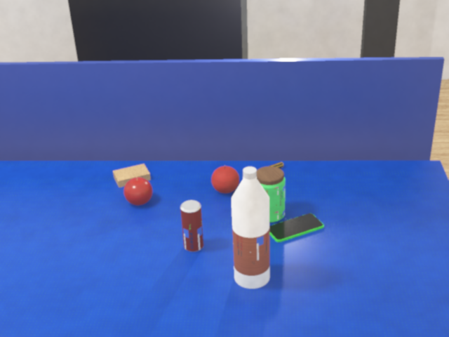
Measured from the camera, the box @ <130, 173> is 2.03 m away.
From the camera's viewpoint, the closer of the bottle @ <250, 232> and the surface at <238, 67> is the bottle @ <250, 232>.
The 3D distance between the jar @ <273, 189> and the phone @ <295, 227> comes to 0.12 m.
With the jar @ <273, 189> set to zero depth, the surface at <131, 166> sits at 0.31 m.
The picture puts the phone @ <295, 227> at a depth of 1.78 m.
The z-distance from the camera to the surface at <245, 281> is 1.58 m.
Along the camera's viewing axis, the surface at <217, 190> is 1.94 m out.
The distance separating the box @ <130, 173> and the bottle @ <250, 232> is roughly 0.65 m.
